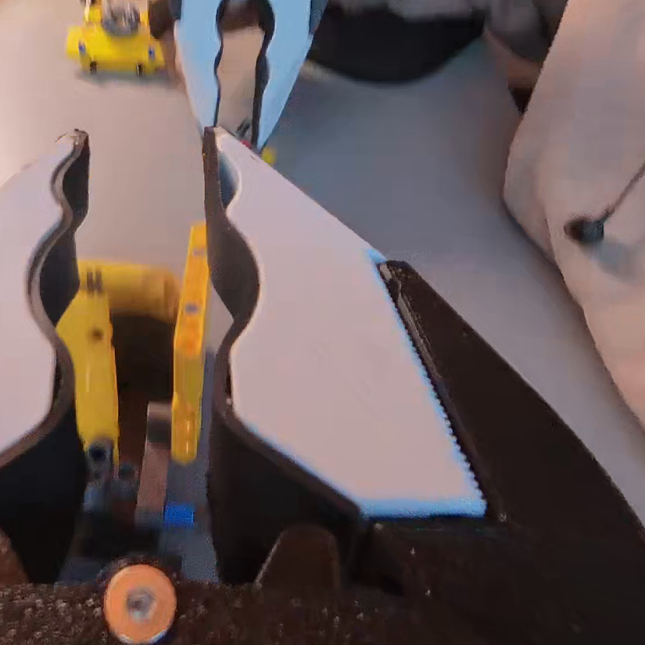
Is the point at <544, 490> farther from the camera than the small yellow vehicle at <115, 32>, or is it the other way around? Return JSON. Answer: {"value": "small yellow vehicle at <115, 32>"}
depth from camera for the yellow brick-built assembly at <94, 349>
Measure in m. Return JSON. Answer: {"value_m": 0.213}
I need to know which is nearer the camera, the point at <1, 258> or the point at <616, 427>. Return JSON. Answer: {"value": "point at <1, 258>"}
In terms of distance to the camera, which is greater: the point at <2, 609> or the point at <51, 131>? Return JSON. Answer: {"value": "point at <51, 131>"}
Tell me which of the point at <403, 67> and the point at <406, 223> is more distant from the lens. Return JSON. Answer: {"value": "point at <403, 67>"}
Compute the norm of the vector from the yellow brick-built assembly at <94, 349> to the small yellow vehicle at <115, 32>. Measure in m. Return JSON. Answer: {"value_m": 0.275}
